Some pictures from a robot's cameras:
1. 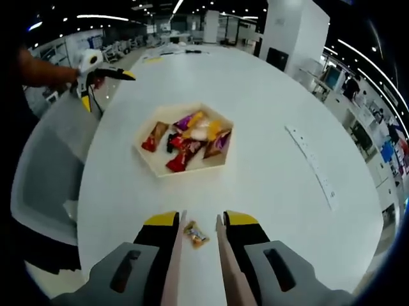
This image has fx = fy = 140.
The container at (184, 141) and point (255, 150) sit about 16.2cm from each other.
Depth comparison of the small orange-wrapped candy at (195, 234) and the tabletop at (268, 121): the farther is the tabletop.
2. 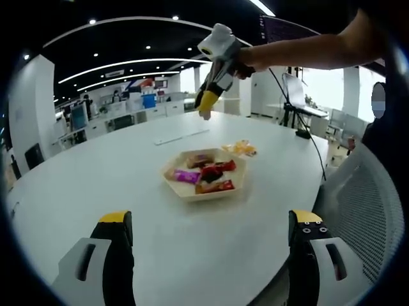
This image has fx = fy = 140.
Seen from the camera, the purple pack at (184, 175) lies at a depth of 32.1cm.
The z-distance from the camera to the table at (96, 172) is 36.0cm.
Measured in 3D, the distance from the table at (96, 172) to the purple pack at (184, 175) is 35.3cm.
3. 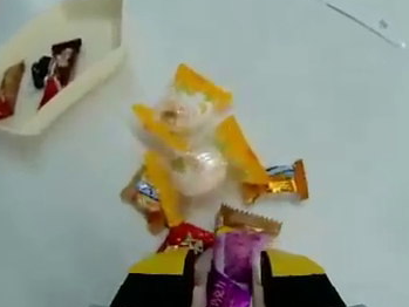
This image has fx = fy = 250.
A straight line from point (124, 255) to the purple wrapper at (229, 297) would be 7.7cm long.
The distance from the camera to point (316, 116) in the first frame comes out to 45.9cm.
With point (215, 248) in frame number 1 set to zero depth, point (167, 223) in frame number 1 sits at -9.0cm.
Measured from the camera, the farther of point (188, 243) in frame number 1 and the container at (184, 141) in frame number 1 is the container at (184, 141) in frame number 1.
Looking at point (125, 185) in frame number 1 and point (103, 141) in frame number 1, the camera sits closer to point (125, 185) in frame number 1.
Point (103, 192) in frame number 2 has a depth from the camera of 27.5cm.
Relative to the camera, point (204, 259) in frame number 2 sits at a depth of 15.5cm.
